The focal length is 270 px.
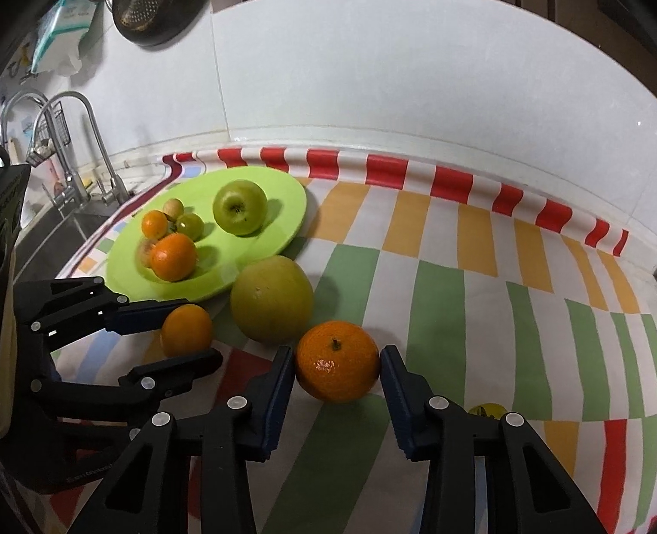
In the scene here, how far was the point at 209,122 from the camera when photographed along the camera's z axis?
32.2cm

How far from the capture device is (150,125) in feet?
1.144

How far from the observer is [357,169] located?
28.7 cm

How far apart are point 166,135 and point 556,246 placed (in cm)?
59.5

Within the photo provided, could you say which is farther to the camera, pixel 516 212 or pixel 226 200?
pixel 516 212

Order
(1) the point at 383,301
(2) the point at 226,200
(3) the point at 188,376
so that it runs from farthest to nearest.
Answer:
(2) the point at 226,200
(1) the point at 383,301
(3) the point at 188,376

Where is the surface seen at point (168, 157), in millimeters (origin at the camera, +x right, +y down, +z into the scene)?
(-271, -188, 360)

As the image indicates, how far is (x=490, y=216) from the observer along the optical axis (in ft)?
0.813

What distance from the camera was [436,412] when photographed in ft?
0.221

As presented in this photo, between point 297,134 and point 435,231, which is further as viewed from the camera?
point 297,134

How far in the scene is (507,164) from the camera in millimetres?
231

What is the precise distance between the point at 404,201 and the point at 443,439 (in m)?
0.248

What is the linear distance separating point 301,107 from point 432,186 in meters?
0.179

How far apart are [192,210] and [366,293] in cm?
22.1

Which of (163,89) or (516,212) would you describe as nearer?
(516,212)

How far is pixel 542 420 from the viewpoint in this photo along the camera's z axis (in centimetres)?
10.2

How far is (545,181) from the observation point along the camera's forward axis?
217mm

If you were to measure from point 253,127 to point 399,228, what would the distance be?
24.0 cm

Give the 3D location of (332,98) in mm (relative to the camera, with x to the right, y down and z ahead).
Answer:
(3, -192, 258)

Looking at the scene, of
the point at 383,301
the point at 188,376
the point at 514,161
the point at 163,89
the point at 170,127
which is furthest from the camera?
the point at 170,127

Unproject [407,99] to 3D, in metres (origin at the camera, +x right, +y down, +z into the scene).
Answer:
(0.081, -0.180, 0.231)

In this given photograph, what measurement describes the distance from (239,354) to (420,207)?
0.218 m

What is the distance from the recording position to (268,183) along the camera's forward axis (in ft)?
0.914
